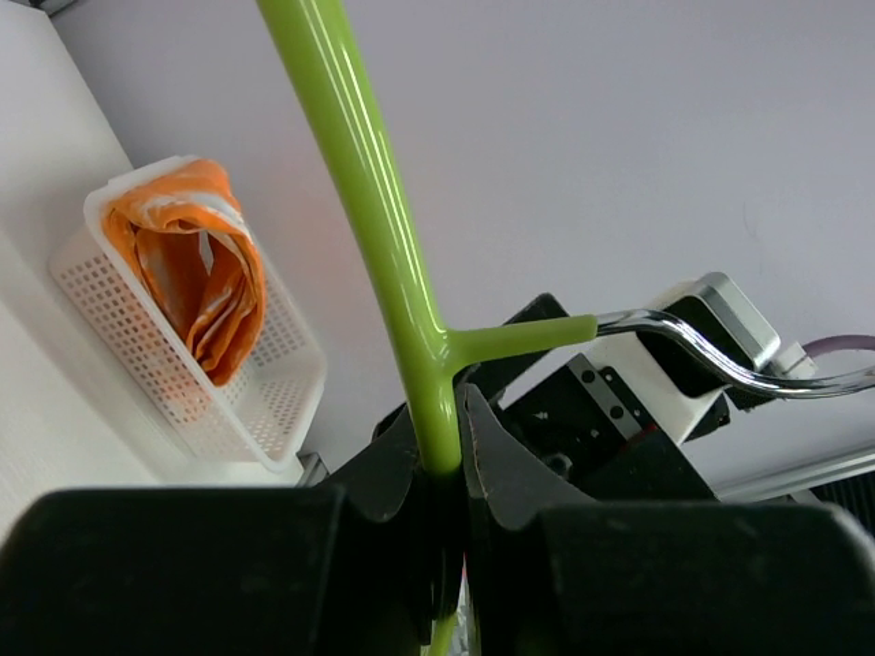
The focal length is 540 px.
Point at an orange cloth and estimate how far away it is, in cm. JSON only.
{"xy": [166, 226], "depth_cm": 45.1}
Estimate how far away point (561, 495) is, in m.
0.075
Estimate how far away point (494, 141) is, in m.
0.707
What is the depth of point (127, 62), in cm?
71.2
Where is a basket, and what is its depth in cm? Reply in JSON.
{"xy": [256, 417], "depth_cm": 70.2}
